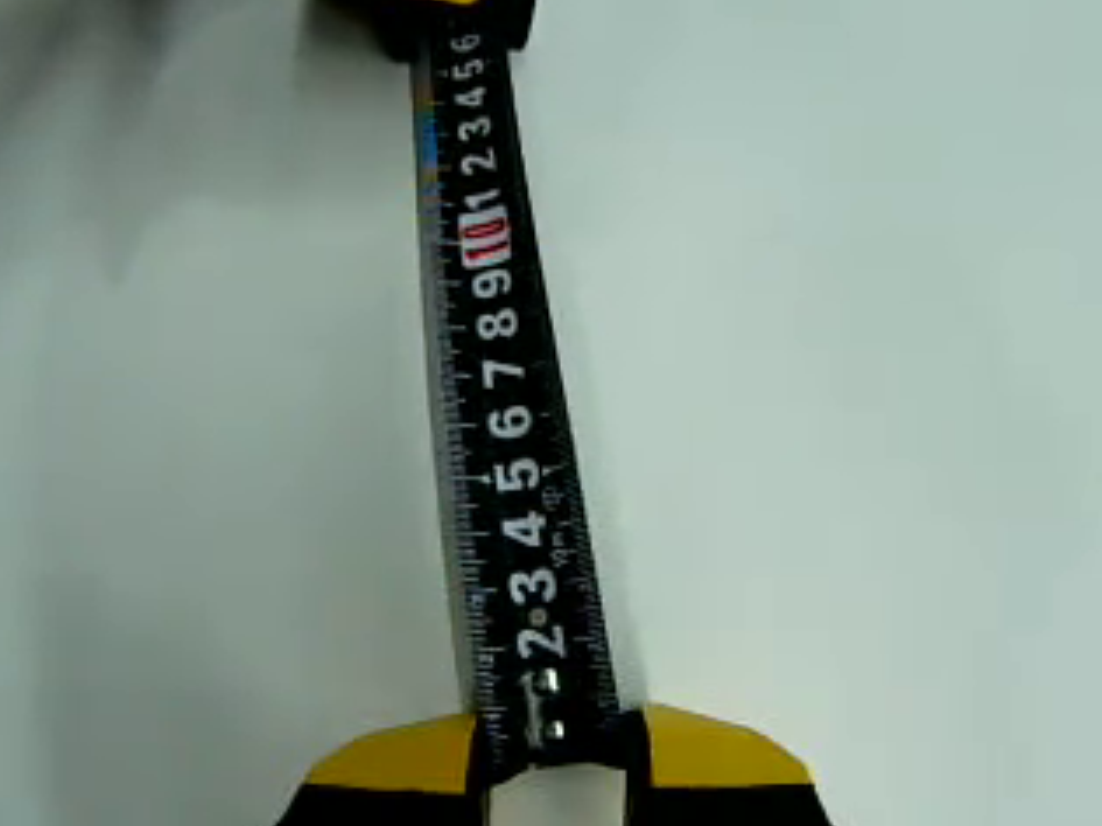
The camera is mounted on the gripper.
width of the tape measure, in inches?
about 0.9 inches
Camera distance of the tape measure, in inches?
about 4.7 inches
